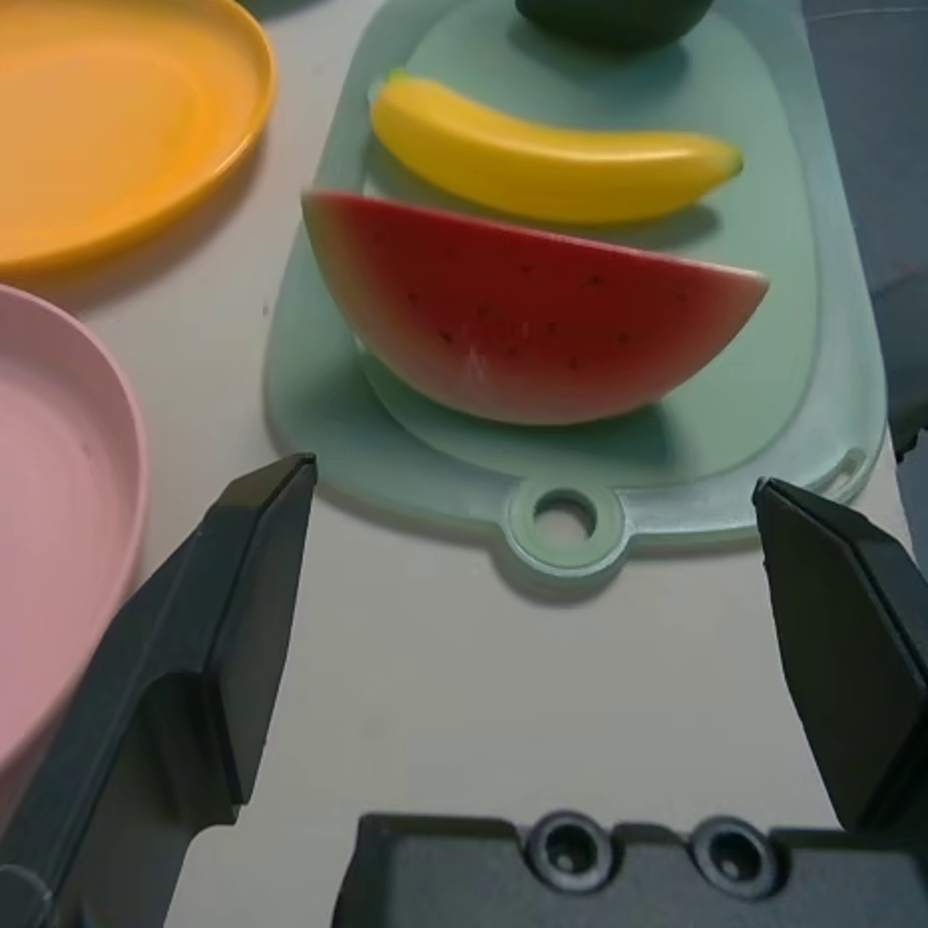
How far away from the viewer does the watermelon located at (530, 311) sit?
0.205 metres.

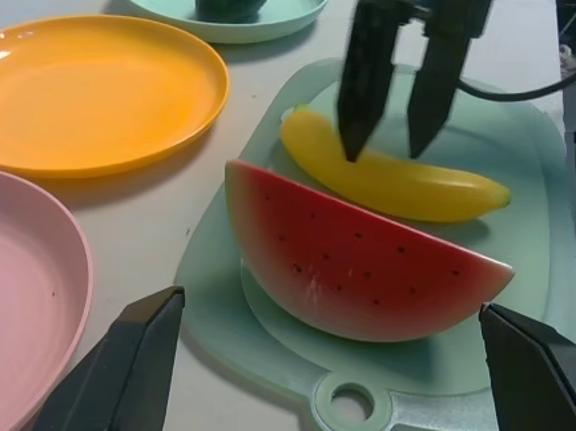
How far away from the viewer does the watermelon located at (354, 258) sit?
0.208 metres.

